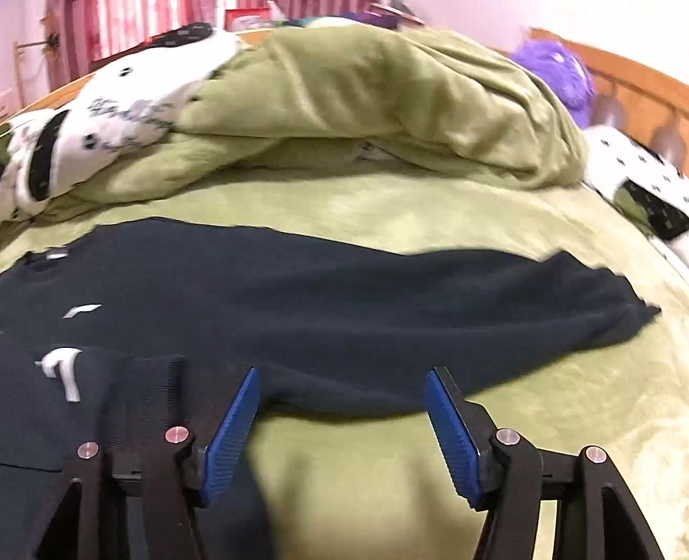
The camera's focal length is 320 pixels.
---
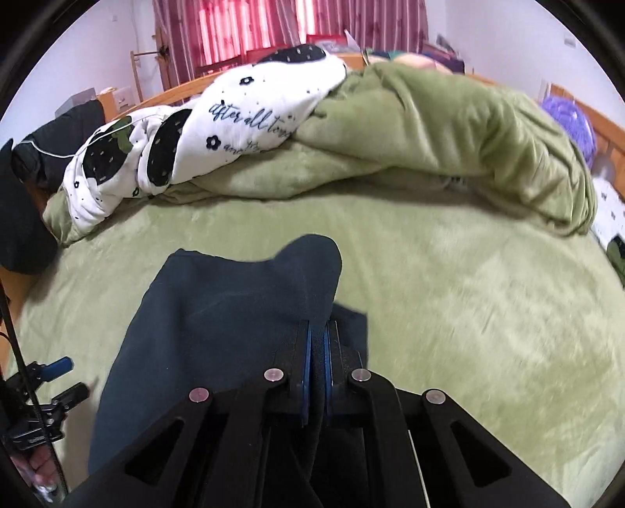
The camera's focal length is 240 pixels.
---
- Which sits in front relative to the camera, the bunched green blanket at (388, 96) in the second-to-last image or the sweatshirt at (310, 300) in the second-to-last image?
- The sweatshirt
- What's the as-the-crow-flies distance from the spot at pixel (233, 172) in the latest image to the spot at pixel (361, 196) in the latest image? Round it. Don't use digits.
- Nine inches
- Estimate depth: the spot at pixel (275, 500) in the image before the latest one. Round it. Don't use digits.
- Six inches
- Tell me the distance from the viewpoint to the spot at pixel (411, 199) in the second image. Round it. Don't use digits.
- Sixteen inches
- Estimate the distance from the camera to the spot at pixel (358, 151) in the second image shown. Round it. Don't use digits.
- Thirteen inches
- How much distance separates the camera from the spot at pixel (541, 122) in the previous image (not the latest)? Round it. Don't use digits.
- Eighteen inches
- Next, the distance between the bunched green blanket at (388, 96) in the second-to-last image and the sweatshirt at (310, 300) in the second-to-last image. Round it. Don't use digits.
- Twelve inches
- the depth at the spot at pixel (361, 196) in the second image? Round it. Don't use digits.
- Sixteen inches
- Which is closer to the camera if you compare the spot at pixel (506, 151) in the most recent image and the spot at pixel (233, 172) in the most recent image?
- The spot at pixel (506, 151) in the most recent image
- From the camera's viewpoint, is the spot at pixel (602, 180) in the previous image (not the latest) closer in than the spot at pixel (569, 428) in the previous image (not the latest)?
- No
